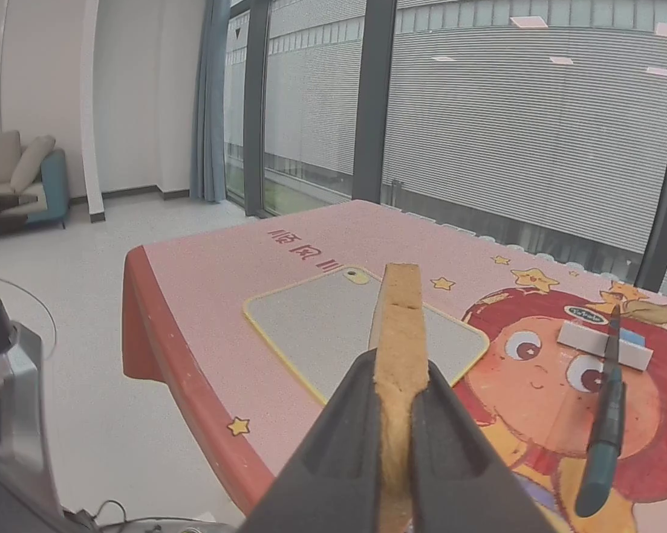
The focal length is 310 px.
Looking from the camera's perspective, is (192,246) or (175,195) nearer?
(192,246)

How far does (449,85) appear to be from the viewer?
4.196 feet

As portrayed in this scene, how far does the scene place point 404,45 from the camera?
4.532 feet

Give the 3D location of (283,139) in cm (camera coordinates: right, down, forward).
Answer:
(-43.3, -101.8, 246.1)

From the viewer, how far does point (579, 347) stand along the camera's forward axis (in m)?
0.31

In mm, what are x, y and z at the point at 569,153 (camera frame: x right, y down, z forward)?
(939, -419, 972)

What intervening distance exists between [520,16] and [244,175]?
8.254ft

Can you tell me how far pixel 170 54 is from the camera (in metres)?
2.65

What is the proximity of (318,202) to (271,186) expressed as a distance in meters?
0.73

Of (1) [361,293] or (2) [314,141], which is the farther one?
(2) [314,141]

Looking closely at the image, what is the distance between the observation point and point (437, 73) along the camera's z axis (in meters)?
1.30

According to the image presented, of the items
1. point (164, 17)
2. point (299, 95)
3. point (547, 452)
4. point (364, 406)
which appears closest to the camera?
point (364, 406)

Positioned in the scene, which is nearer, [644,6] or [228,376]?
[228,376]

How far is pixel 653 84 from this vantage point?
62.1 centimetres

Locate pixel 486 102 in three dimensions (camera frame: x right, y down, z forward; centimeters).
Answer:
(67.7, -72.6, 116.7)

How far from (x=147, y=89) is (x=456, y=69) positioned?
10.602ft

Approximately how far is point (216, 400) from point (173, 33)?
144.96 inches

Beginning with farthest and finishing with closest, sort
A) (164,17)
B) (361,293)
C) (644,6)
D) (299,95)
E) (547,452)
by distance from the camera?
1. (164,17)
2. (299,95)
3. (644,6)
4. (361,293)
5. (547,452)

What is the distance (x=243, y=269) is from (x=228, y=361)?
0.20 meters

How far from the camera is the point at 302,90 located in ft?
6.92

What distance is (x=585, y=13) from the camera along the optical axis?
69.4cm

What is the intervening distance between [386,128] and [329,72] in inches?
25.04

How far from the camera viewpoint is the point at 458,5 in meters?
1.08
